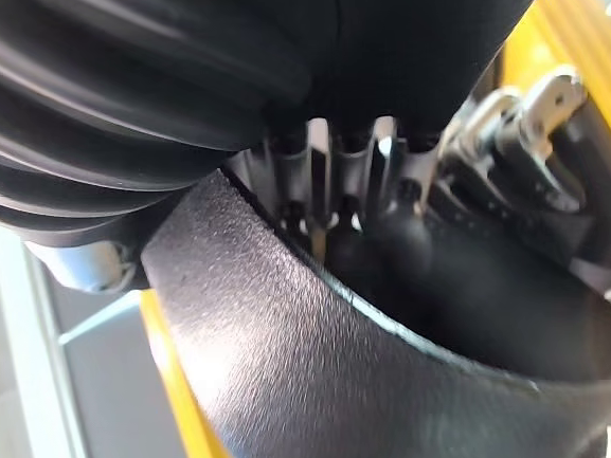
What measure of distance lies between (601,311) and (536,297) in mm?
22

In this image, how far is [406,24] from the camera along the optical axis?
2.52 inches

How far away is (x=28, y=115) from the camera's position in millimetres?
55

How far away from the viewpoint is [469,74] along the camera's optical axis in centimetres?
7.4

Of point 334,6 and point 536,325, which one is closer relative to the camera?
point 334,6

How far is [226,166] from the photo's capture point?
0.084m

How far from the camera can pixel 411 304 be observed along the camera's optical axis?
0.115 meters

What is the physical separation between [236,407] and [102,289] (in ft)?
0.209

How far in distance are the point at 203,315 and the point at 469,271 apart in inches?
4.25

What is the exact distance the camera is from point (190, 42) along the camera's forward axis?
58 mm

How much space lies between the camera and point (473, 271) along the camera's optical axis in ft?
0.444

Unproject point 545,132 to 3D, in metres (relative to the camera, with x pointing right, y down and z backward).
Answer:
(0.128, -0.051, -0.177)

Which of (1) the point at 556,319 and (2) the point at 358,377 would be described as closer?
(2) the point at 358,377

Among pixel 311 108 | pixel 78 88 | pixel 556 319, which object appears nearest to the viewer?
pixel 78 88

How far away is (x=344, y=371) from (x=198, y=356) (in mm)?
40

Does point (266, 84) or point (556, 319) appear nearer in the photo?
point (266, 84)

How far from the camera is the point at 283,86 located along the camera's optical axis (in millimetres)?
72

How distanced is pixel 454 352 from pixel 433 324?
0.012 m

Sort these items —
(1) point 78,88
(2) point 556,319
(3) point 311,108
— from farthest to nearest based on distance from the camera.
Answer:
(2) point 556,319 → (3) point 311,108 → (1) point 78,88

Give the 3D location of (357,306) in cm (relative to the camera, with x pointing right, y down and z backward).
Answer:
(1.0, 1.6, -6.4)

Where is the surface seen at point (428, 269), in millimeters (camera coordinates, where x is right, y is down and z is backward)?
(43, 14, -114)

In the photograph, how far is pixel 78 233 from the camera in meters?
0.086

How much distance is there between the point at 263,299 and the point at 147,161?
0.127 ft
